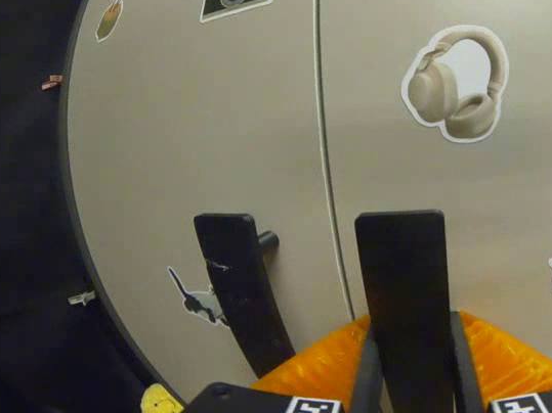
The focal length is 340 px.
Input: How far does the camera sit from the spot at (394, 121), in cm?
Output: Approx. 12.5 cm.
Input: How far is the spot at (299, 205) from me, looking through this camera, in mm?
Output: Approx. 158 mm.
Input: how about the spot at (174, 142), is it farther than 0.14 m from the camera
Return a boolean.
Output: True
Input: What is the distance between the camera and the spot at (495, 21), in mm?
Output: Approx. 91 mm.
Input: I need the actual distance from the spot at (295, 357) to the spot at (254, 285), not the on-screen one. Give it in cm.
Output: Approx. 3.7 cm.
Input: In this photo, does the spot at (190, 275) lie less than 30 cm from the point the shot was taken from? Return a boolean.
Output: True
